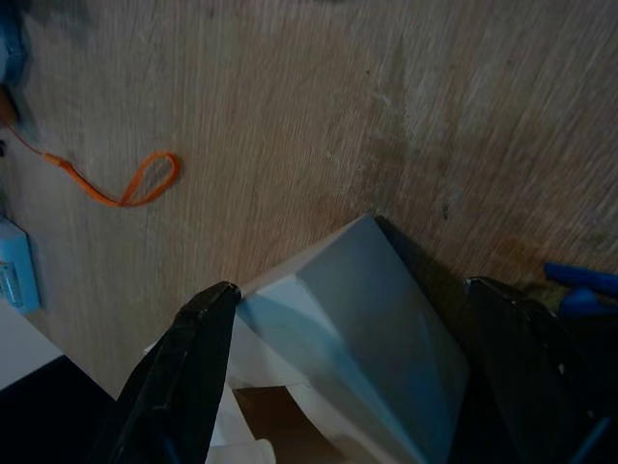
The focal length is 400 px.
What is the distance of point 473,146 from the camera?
0.12m

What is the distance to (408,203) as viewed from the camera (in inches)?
5.27

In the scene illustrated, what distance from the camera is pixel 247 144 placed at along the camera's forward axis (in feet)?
0.56

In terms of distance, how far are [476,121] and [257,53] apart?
8.6 cm

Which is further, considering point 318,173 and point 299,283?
point 318,173

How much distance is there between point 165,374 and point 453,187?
3.79 inches

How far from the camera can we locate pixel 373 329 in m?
0.11

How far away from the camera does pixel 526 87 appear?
0.335 ft

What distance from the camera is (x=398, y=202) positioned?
0.447 feet

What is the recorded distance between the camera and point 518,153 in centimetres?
10.9

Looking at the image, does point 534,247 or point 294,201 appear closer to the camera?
point 534,247

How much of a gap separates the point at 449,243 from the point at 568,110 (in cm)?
5.1

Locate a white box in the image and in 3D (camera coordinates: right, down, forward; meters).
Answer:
(357,300), at (0.012, 0.019, 0.107)

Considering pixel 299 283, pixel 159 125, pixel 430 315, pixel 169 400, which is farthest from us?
pixel 159 125

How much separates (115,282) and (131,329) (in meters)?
0.04

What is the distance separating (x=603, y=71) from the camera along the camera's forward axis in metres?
0.09

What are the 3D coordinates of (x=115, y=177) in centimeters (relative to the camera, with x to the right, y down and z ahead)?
(-12.0, -3.3, 23.9)

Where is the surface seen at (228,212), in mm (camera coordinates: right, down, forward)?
(-41, -10, 194)
